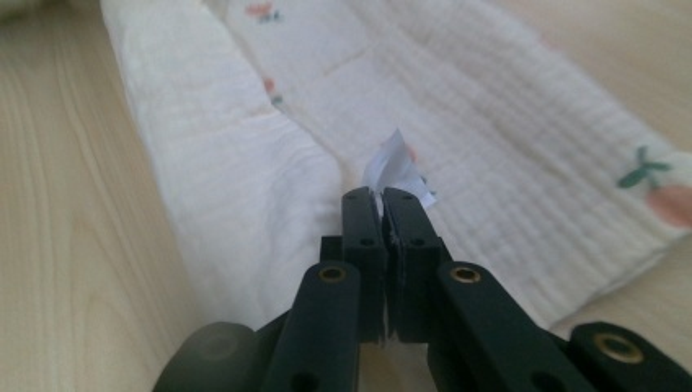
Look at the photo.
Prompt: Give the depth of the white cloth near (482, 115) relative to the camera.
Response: 0.157m.

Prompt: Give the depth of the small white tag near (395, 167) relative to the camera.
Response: 0.136m.

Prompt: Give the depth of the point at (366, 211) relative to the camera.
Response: 0.091m.

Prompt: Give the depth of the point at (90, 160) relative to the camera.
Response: 0.173m.

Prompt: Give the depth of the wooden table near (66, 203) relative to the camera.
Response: 0.160m.

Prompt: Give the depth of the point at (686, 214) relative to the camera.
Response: 0.122m.

